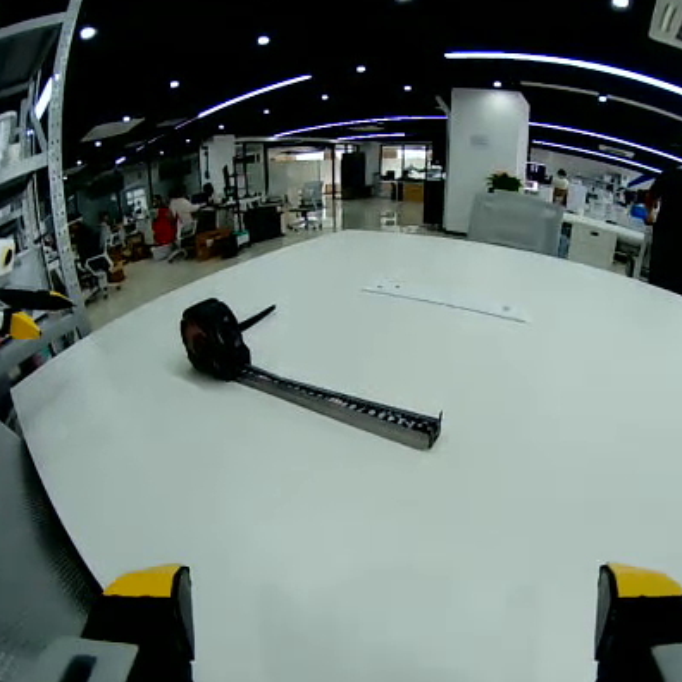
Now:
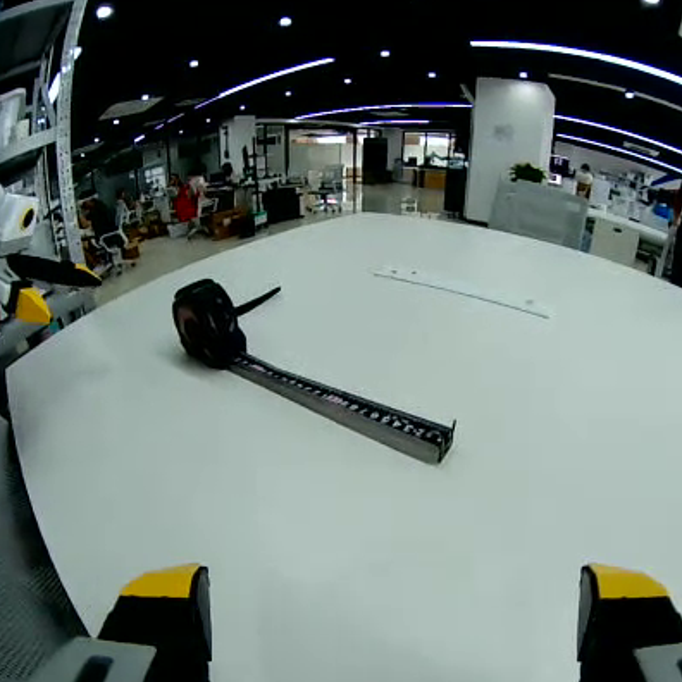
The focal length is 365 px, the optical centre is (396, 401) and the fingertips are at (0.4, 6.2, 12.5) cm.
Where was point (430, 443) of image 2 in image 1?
[421, 432]
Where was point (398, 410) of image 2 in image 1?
[392, 406]
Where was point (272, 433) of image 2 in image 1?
[281, 432]
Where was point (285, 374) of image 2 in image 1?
[289, 382]
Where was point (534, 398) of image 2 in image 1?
[514, 393]
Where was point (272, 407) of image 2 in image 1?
[278, 411]
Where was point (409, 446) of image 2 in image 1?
[402, 436]
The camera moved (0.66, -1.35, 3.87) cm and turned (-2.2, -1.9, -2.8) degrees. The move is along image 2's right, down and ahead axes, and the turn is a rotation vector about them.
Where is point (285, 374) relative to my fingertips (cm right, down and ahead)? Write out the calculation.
Match in image 1: (289, 382)
Lens distortion: small
Corrected for the turn = (289, 382) rotated by (2.2, 1.9, 2.8) degrees = (303, 363)
Parallax in x = 303 − 285 = 18 px
Pixels from centre = 303 − 396 = -93 px
Depth = (focal length × move right − pixels from centre × move ahead) ÷ parallax = (365 × 0.66 − (-93) × 3.87) ÷ 18 = (240.9 − (-359.91)) ÷ 18 = 600.81 ÷ 18 = 33.4 cm
Right of the camera ≈ -10.6 cm
Down from the camera ≈ -2.6 cm
From the fingertips = (right, down, depth) − fingertips = (-10.6, -2.6, 33.4) − (0.4, 6.2, 12.5) = (-11.0, -8.8, 20.9) cm
Between the fingers? no
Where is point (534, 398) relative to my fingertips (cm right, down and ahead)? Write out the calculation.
Match in image 1: (514, 393)
Lens distortion: small
Corrected for the turn = (514, 393) rotated by (2.2, 1.9, 2.8) degrees = (528, 385)
Parallax in y = 385 − 398 = -13 px
Pixels from centre = 385 − 401 = -16 px
Depth = (focal length × move down − pixels from centre × move ahead) ÷ parallax = (365 × (-1.35) − (-16) × 3.87) ÷ (-13) = (-492.75 − (-61.92)) ÷ (-13) = -430.83 ÷ (-13) = 33.1 cm
Right of the camera ≈ 13.3 cm
Down from the camera ≈ -0.3 cm
From the fingertips = (right, down, depth) − fingertips = (13.3, -0.3, 33.1) − (0.4, 6.2, 12.5) = (12.9, -6.5, 20.6) cm
Between the fingers? no
